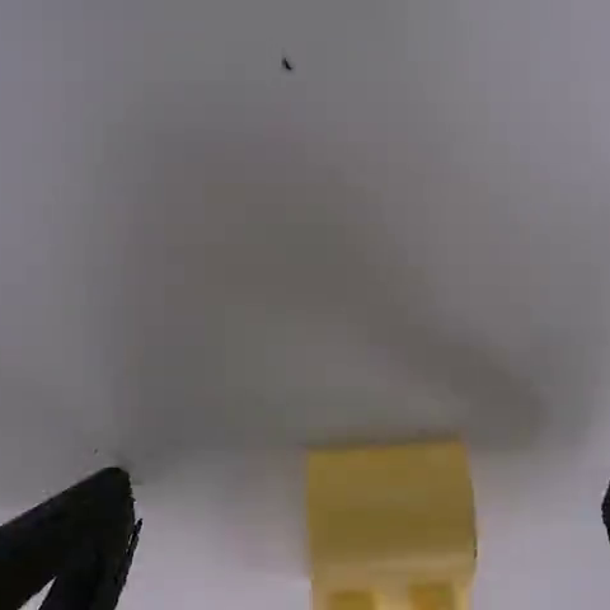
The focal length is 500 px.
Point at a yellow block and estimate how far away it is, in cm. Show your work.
Position in the image: (390, 508)
Edge pixels: (309, 526), (474, 526)
Span in the image = 474 - 309 = 165 px
Actual span ~ 3.1 cm
Distance from the camera = focal length * actual span / span in the image = 500 * 3.1 / 165 = 9.4 cm
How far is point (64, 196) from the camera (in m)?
0.067
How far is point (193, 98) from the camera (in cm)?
6.2
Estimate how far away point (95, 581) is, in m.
0.083
